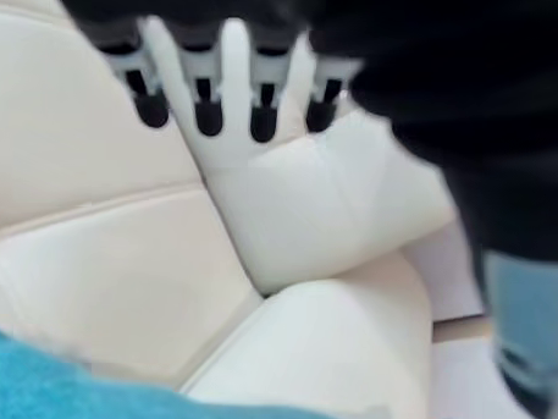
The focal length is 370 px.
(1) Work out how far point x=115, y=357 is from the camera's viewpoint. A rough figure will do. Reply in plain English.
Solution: The estimated depth of point x=115, y=357 from the camera is 0.28 metres.
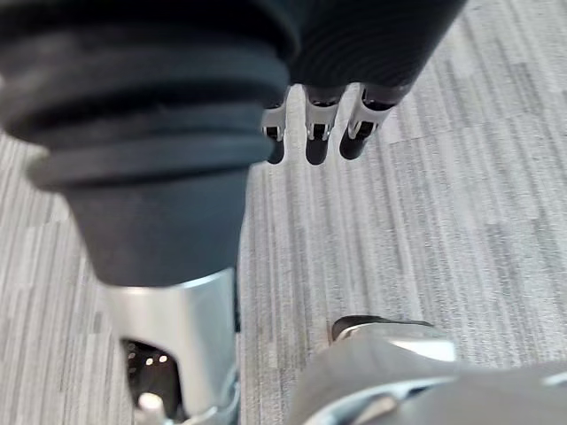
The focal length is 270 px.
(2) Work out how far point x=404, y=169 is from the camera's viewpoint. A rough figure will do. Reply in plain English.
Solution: The estimated depth of point x=404, y=169 from the camera is 0.58 metres.
